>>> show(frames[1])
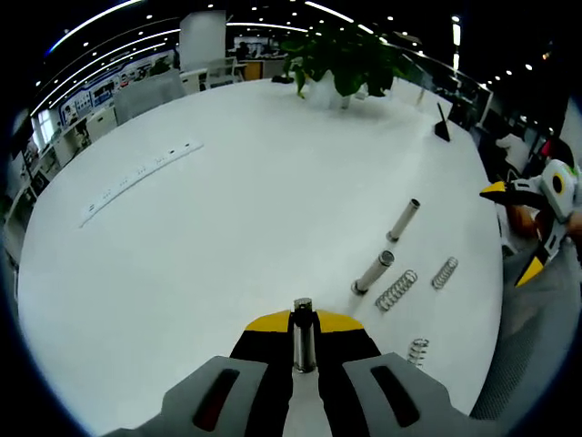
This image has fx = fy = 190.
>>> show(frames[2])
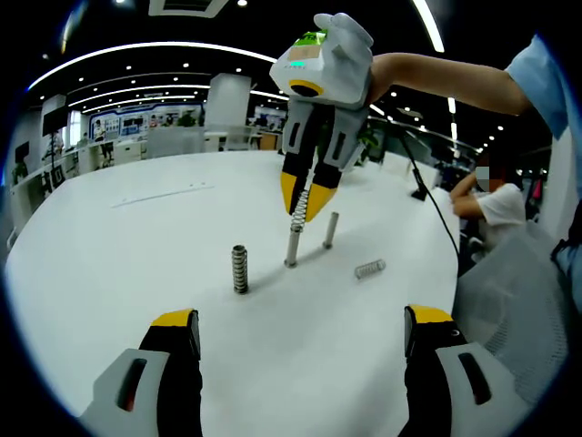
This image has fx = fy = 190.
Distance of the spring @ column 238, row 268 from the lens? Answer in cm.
about 18.2 centimeters
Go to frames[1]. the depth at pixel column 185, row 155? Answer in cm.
about 29.4 centimeters
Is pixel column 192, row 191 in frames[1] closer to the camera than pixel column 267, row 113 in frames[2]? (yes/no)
yes
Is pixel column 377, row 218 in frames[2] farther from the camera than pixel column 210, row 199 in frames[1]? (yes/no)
yes
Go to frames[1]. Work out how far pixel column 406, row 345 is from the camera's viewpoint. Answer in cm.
about 13.1 centimeters
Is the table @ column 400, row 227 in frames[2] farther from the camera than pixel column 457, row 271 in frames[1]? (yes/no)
yes
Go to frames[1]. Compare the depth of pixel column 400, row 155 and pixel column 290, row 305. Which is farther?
pixel column 400, row 155
